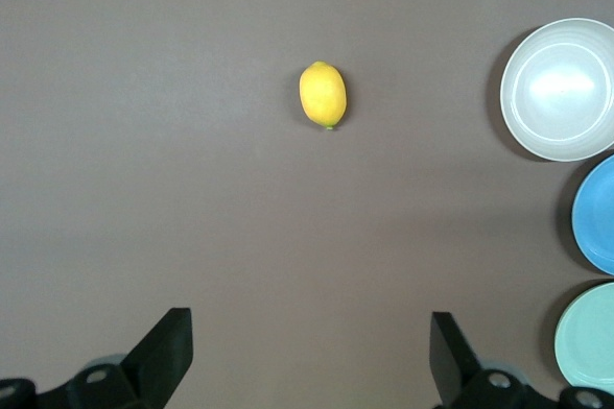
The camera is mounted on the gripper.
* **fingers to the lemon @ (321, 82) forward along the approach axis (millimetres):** 378
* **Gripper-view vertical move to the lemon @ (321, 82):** up
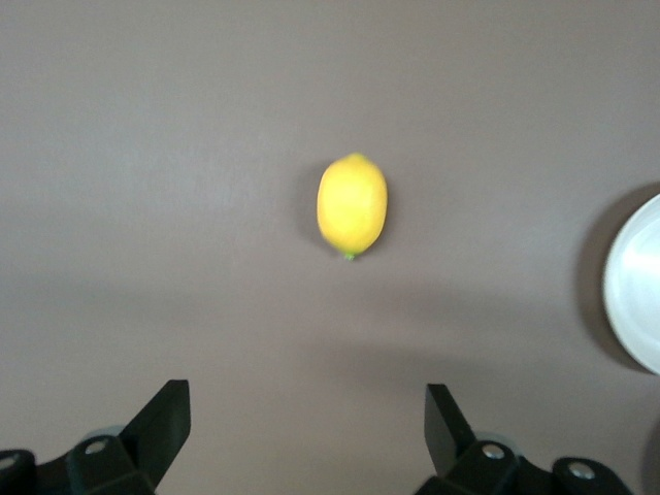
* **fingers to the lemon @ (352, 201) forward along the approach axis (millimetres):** 176
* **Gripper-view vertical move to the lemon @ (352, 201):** up
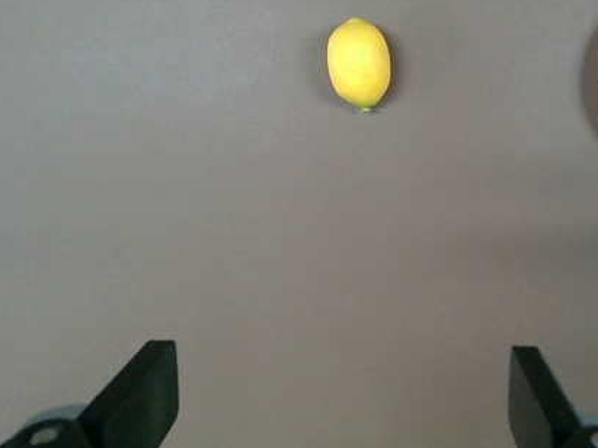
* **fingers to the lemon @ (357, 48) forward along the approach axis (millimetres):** 386
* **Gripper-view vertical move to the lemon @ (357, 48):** up
